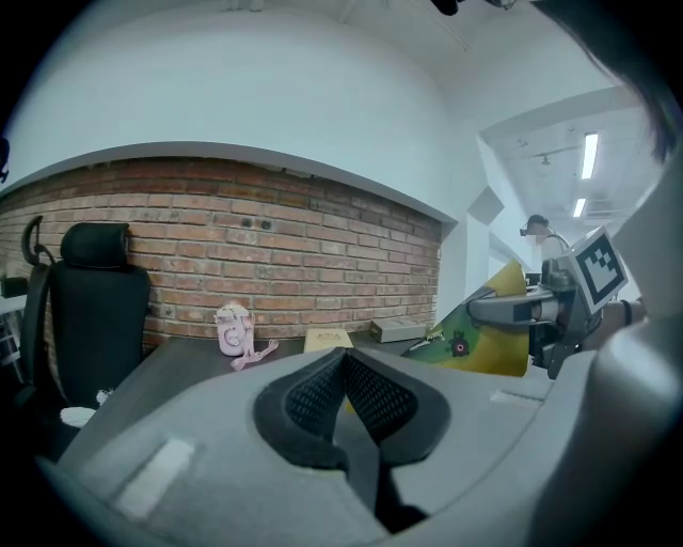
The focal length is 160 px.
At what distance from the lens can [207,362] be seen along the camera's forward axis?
1.146 feet

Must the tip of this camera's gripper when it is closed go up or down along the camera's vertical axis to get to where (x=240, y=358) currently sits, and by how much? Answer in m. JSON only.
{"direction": "down", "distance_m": 0.199}

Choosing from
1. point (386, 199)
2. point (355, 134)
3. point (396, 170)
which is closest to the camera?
point (355, 134)

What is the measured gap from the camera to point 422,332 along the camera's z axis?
0.695m

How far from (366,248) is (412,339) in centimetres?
47.8

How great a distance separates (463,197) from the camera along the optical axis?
2.788 ft

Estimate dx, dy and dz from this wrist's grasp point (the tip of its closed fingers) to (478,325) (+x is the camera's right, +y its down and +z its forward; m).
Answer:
(0.167, 0.018, 0.059)

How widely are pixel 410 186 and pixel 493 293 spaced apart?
669 mm

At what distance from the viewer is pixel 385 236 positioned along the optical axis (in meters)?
0.800

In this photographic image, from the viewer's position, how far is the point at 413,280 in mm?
901

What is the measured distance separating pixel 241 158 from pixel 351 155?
40.7 cm

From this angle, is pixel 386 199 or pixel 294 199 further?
pixel 386 199

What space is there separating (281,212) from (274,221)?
0.046m

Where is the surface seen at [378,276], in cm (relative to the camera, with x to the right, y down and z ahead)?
(16.9, 2.9, 78.8)

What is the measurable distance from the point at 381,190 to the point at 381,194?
0.039m

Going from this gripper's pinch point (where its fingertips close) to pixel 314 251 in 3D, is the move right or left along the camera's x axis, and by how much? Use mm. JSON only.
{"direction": "left", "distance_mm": 131}

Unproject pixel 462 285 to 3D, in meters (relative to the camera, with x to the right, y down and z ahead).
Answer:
(0.734, 0.096, 0.868)

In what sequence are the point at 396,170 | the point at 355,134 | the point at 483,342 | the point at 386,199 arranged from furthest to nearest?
the point at 386,199, the point at 396,170, the point at 355,134, the point at 483,342

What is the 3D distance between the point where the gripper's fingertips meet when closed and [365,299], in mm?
663

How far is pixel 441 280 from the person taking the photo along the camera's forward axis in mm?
1008

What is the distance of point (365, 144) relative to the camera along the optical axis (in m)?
0.564

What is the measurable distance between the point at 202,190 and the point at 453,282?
137.1cm

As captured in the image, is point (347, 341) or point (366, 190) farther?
point (366, 190)

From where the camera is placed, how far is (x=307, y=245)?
2.076 feet

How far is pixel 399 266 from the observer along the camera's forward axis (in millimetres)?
849

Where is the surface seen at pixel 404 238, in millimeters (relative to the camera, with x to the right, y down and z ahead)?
(338, -177, 859)

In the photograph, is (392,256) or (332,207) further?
(392,256)
